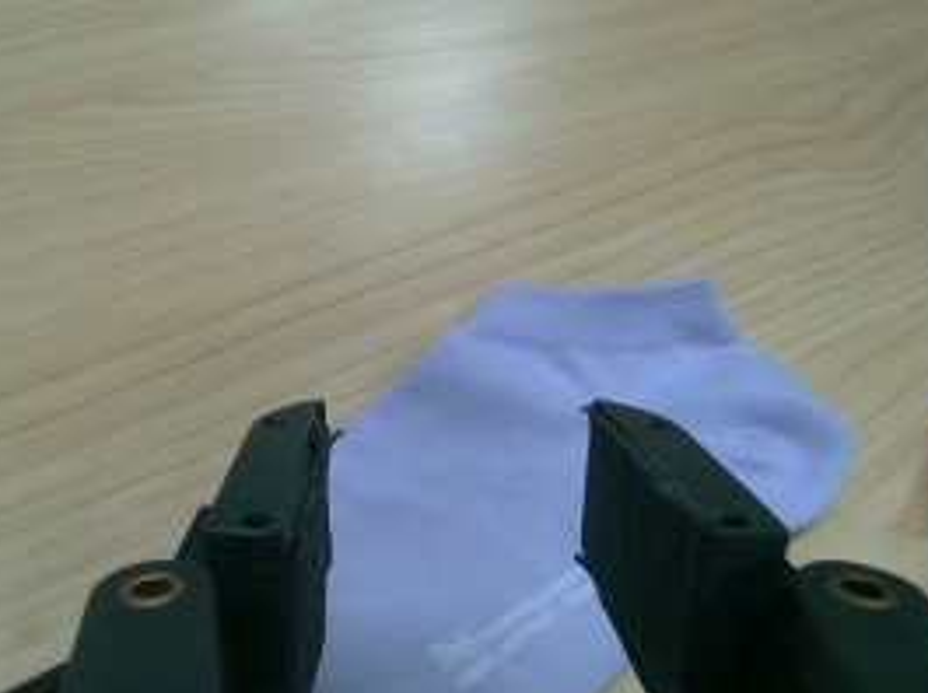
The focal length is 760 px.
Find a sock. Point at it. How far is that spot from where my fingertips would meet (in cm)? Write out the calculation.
Where the fingertips would meet: at (443, 470), depth: about 11.4 cm
Sock: at (474, 656), depth: about 15.3 cm
Forward = object depth - fingertip depth = 15.3 - 11.4 = 3.9 cm
Right of the fingertips: about 1.0 cm
Down from the fingertips: about 4.0 cm
Straight-line distance = sqrt(forward^2 + right^2 + down^2) = sqrt(3.9^2 + 1.0^2 + 4.0^2) = 5.7 cm
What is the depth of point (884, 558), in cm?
17.4
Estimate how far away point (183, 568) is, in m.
0.073
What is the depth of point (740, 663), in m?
0.074
